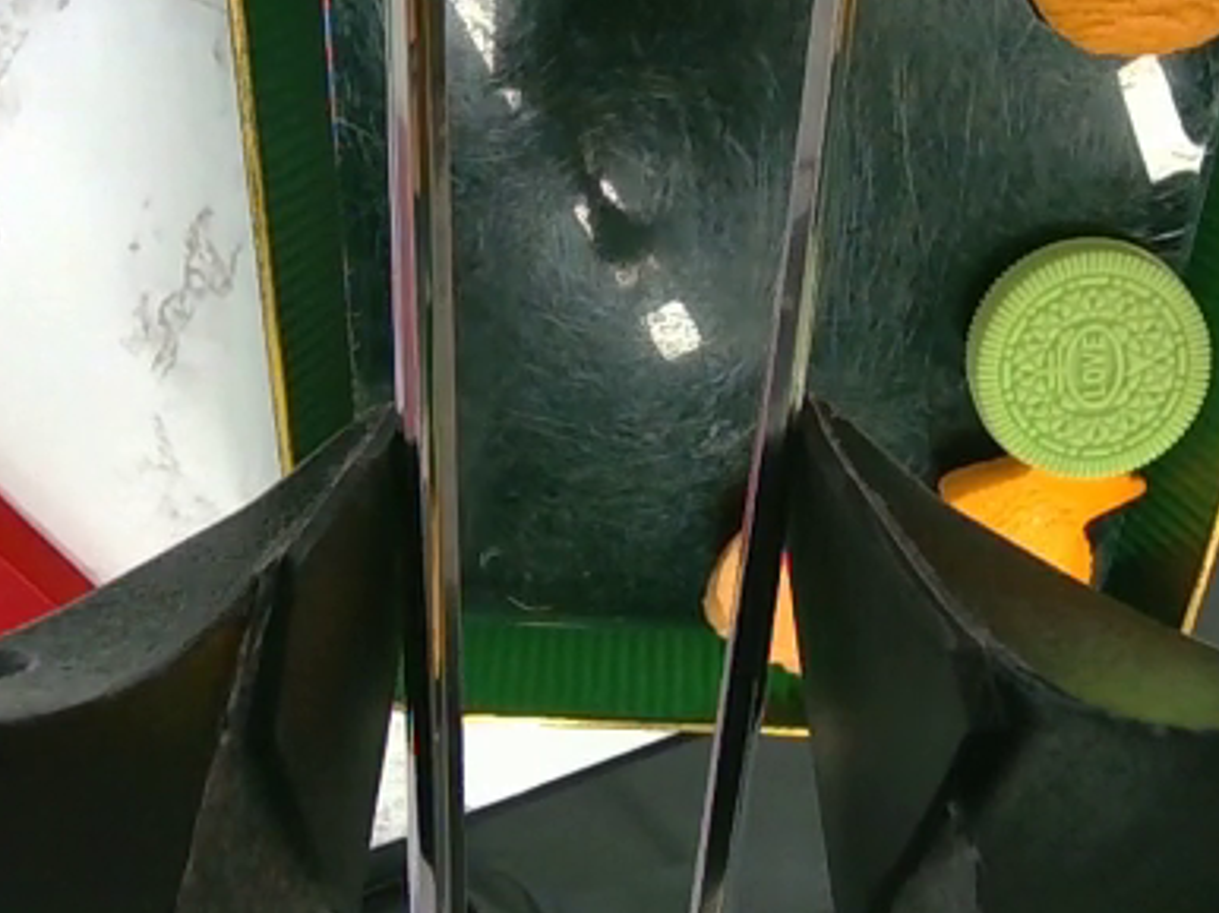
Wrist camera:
Which side of the image, right or left, is farther from the green cookie?
Left.
Sliding the green cookie straight sideways out of the frame, which way is the longer trip, left or right?
Left.
